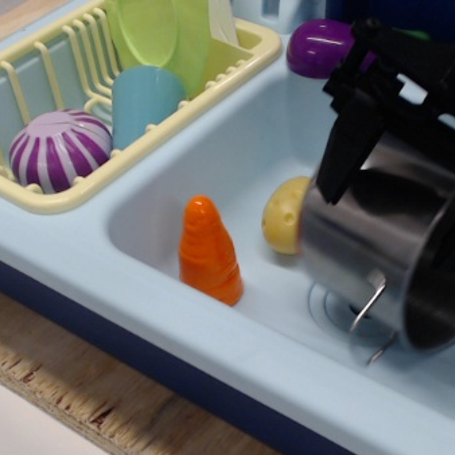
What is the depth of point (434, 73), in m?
0.284
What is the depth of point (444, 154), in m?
0.299
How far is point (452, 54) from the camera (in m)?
0.297
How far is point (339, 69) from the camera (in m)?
0.298
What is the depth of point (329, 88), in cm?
30.0
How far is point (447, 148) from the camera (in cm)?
29.7
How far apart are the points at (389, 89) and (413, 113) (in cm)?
1.3
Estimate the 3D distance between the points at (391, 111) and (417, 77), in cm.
2.0
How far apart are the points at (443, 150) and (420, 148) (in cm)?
0.8
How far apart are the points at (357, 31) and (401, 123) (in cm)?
3.7
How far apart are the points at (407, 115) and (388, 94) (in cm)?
1.1
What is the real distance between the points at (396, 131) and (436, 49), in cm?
3.2
